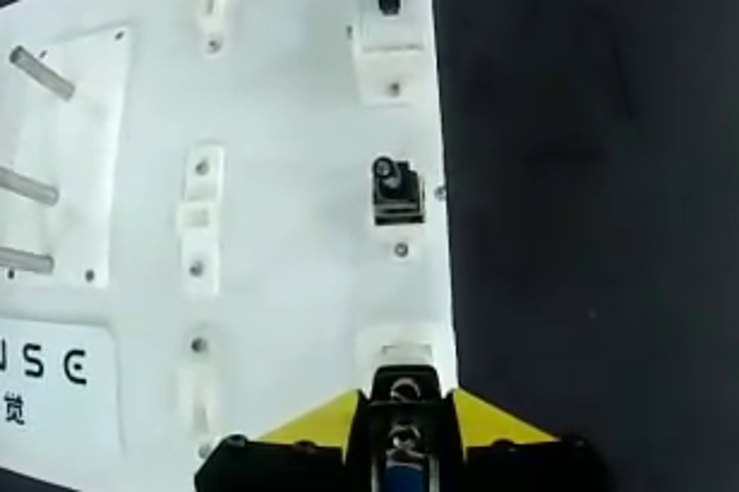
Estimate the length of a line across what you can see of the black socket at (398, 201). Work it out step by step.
Actual span ≈ 2.1 cm
Endpoints: (398, 162), (398, 224)
Apparent span = 224 - 162 = 62 px
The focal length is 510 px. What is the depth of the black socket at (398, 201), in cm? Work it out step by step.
Depth = focal length × actual span / apparent span = 510 × 2.1 / 62 = 17.3 cm
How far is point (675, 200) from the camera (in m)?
0.199
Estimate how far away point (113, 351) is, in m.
0.173
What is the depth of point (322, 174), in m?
0.189
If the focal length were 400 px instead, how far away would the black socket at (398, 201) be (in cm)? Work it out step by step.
Depth = focal length × actual span / apparent span = 400 × 2.1 / 62 = 13.5 cm
